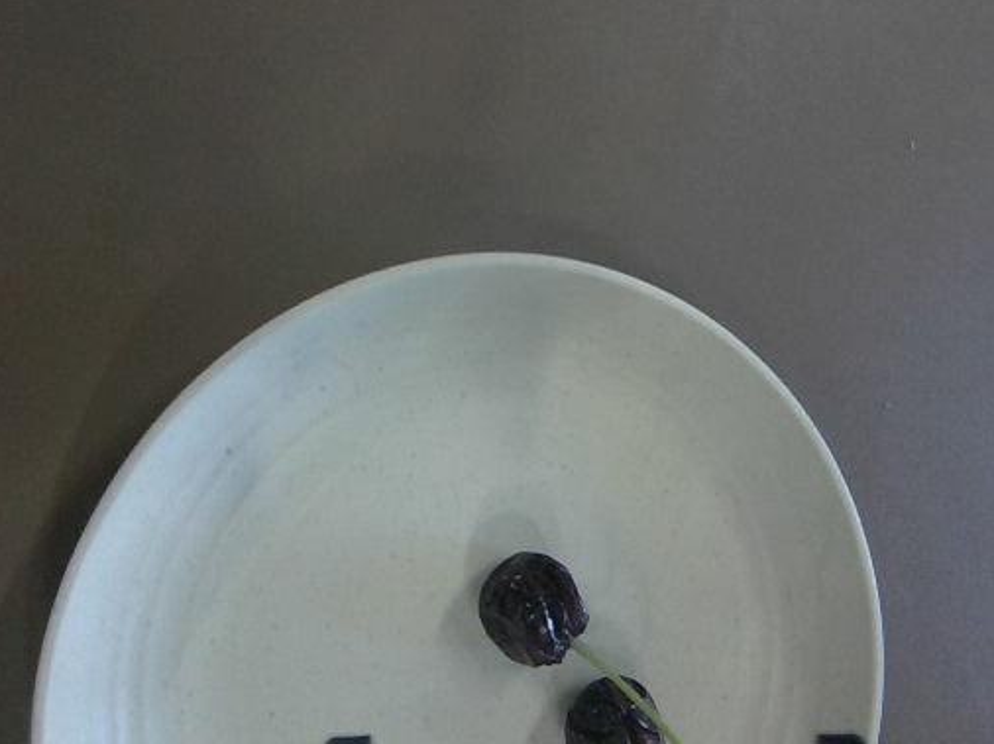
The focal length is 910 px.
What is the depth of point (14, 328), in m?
0.212
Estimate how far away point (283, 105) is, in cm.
23.3
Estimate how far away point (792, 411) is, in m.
0.235
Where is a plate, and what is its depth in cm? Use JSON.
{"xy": [450, 415], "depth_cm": 23.2}
